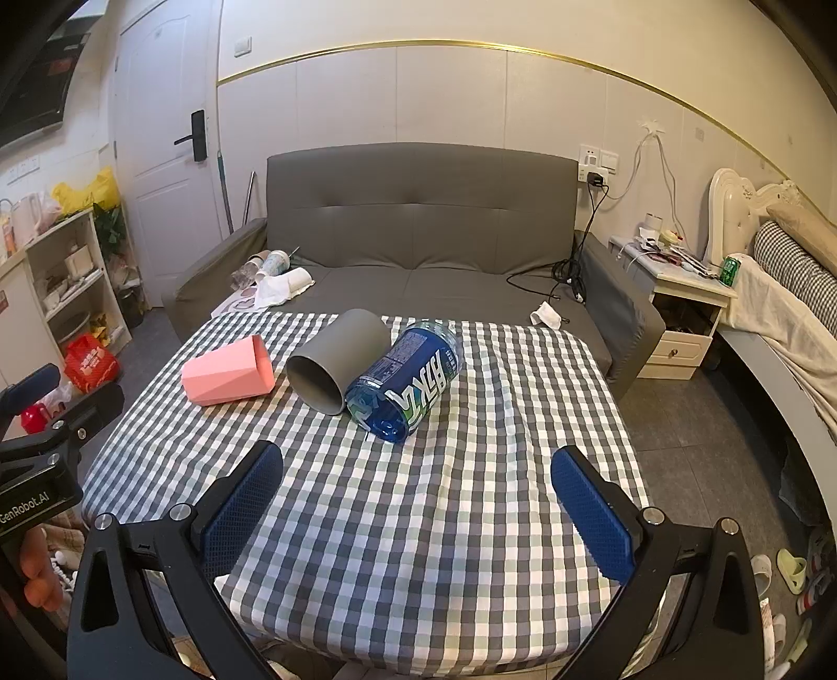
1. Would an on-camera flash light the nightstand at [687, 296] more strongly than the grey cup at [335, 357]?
No.
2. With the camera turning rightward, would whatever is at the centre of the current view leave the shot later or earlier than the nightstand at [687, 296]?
Earlier.
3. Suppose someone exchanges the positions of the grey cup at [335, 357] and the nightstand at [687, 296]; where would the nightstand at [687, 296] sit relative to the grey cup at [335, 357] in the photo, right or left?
Left.
